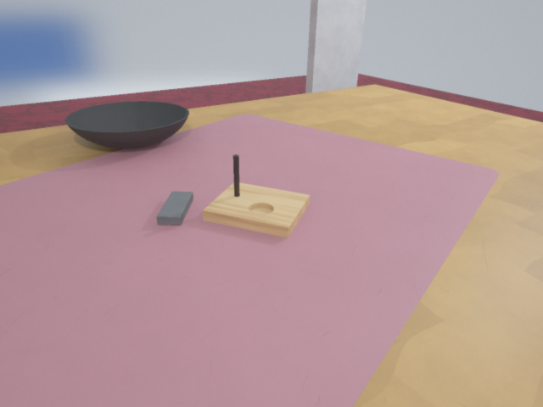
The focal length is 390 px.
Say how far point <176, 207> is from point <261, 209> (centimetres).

7.9 cm

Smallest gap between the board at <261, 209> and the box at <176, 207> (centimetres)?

1.7 cm

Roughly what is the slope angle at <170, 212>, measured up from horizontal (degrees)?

1°

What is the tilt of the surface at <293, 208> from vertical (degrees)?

89°

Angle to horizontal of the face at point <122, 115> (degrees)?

45°

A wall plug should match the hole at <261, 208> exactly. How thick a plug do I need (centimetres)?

2.3 cm

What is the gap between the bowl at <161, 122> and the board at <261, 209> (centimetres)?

14.6 cm

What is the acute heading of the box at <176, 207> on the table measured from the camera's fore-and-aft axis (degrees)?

2°

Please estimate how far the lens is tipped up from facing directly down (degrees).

62°

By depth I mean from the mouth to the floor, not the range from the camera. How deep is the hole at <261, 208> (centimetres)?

0.6 cm

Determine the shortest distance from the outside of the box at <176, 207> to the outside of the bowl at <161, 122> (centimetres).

12.8 cm

